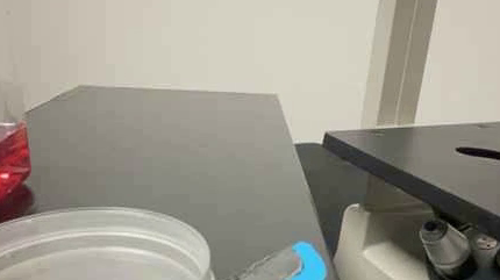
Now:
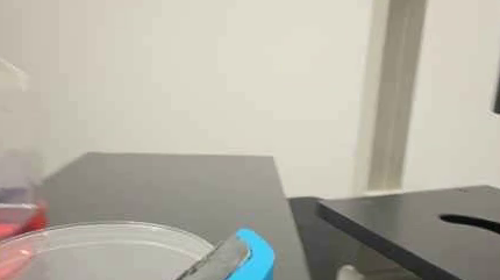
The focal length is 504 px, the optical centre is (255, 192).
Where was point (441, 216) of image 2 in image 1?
[458, 149]
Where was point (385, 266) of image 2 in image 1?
[394, 205]
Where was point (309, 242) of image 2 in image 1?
[313, 187]
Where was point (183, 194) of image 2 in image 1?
[180, 128]
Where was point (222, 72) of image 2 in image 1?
[226, 10]
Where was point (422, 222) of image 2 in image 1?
[439, 154]
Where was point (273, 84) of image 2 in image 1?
[280, 24]
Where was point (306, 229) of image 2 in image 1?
[310, 175]
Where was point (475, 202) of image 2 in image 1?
[494, 137]
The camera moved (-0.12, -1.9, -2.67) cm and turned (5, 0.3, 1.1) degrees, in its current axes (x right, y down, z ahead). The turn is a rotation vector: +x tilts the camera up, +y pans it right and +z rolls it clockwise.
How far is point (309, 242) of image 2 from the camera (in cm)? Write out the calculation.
In image 1: (313, 187)
Lens distortion: small
Without the rotation = (313, 187) rotated by (-5, -0.3, -1.1) degrees = (311, 230)
Parallax in y = 230 - 242 = -12 px
Pixels from centre = 230 - 192 = 38 px
Depth = (focal length * move down - pixels from centre * move ahead) / parallax = (504 * (-1.9) - 38 * (-2.67)) / (-12) = (-957.6 - (-101.46)) / (-12) = -856.14 / (-12) = 71.3 cm
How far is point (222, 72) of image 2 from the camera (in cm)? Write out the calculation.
In image 1: (226, 10)
Lens distortion: small
Without the rotation = (226, 10) rotated by (-5, -0.3, -1.1) degrees = (221, 59)
Parallax in y = 59 - 72 = -13 px
Pixels from centre = 59 - 192 = -133 px
Depth = (focal length * move down - pixels from centre * move ahead) / parallax = (504 * (-1.9) - (-133) * (-2.67)) / (-13) = (-957.6 - 355.11) / (-13) = -1312.71 / (-13) = 101.0 cm
